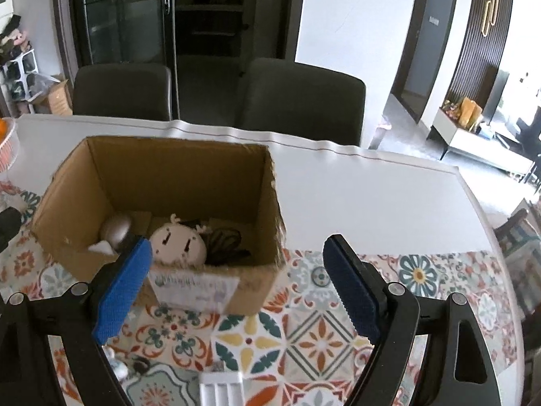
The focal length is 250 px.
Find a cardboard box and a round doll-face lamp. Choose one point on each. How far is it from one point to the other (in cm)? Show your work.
Cardboard box: at (169, 175), depth ≈ 30.6 cm
Round doll-face lamp: at (178, 246), depth ≈ 27.1 cm
Gap in the image plane ≈ 8.2 cm
Depth gap = 30.6 − 27.1 = 3.5 cm
Straight-line distance = √(gap in the image plane² + depth gap²) = √(8.2² + 3.5²) = 8.9 cm
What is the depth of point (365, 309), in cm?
6.5
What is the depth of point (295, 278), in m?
0.313
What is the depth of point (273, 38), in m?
1.339
